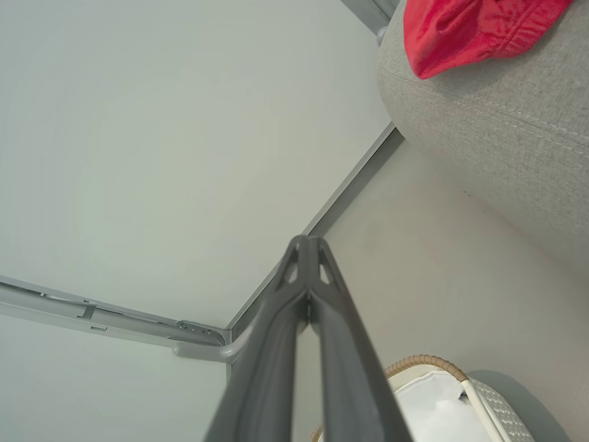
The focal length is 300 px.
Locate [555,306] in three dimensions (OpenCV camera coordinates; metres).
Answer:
(0.352, 0.116, 0.395)

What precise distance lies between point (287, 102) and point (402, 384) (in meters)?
0.561

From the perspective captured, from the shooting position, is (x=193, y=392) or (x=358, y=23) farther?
(x=193, y=392)

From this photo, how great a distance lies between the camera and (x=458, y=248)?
54.5cm

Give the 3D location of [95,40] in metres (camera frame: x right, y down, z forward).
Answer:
(-0.349, -0.316, 0.516)

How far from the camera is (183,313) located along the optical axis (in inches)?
37.30

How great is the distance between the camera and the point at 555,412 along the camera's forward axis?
0.354m

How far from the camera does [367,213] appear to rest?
2.577 ft

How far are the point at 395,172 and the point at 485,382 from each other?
19.05 inches

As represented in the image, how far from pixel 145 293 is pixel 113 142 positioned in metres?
0.449

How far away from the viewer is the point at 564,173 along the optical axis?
0.579ft

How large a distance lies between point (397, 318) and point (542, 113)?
489mm

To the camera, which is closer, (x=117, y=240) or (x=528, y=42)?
(x=528, y=42)

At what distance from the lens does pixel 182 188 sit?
71.3 centimetres

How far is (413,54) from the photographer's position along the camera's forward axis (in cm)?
22.8

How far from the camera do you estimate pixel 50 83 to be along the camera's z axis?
1.750ft

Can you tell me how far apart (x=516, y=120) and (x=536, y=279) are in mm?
339

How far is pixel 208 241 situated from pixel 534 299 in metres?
0.699

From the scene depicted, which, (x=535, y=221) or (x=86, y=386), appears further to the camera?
(x=86, y=386)

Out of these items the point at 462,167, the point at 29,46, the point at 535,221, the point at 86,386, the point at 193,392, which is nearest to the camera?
the point at 535,221

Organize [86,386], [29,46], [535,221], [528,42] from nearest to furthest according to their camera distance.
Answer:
[528,42], [535,221], [29,46], [86,386]

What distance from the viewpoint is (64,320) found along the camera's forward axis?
2.397 ft

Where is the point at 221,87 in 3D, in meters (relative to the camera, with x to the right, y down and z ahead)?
(-0.147, -0.271, 0.610)
